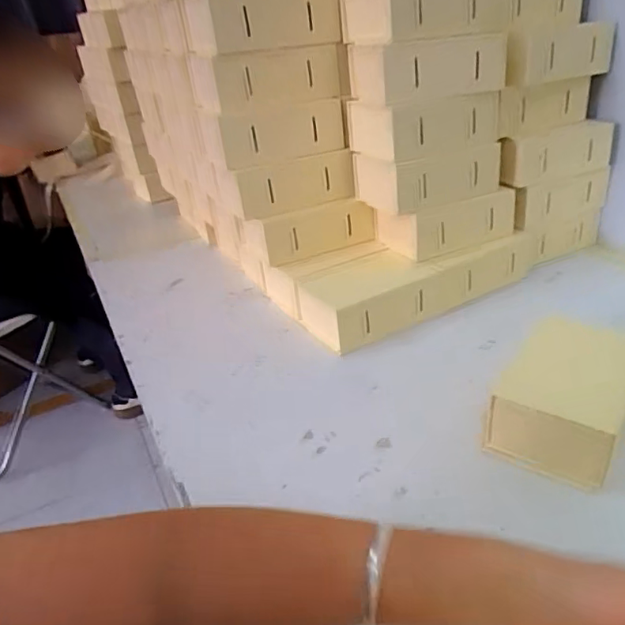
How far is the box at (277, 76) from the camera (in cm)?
68.7
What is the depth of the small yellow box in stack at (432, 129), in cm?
68.4
